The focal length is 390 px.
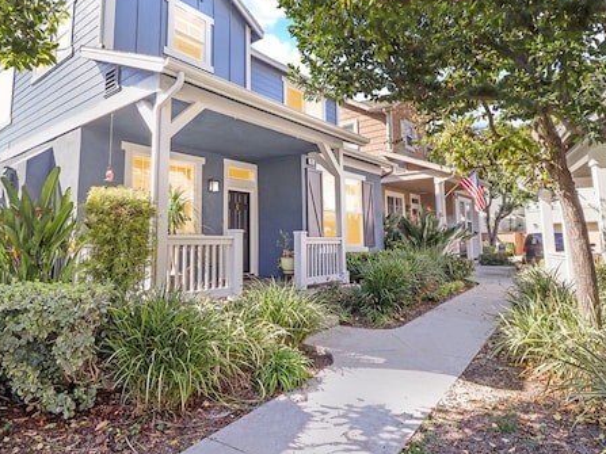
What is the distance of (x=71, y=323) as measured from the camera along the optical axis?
2.94 meters

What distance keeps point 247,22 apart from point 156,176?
635cm

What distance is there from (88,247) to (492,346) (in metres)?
5.05

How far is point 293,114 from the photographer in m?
6.52

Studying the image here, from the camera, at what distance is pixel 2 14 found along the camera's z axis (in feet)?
10.8

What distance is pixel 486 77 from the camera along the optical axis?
4.36m

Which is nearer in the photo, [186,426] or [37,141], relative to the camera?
[186,426]

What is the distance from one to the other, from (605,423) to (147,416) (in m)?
3.47

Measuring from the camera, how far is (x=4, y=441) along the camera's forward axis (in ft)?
8.78

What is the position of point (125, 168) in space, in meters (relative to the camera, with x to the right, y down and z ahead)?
(-3.12, -1.03, 6.59)

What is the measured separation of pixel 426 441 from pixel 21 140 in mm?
8560

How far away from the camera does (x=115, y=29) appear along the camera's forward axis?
20.8 feet

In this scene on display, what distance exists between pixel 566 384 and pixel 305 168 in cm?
629

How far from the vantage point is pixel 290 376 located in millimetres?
3728

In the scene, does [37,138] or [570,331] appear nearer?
[570,331]

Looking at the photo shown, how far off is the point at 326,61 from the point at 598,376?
3762 millimetres

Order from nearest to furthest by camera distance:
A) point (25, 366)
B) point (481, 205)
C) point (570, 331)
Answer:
point (25, 366) → point (570, 331) → point (481, 205)

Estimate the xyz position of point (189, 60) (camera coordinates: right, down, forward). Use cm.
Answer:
(-229, -334, 749)

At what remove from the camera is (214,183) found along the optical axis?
8.06m

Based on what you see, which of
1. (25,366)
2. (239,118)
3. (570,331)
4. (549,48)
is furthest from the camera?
(239,118)

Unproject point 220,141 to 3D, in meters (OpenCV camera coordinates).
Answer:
(-1.62, -1.66, 7.41)

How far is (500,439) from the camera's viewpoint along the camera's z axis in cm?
298

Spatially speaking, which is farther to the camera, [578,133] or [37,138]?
[37,138]
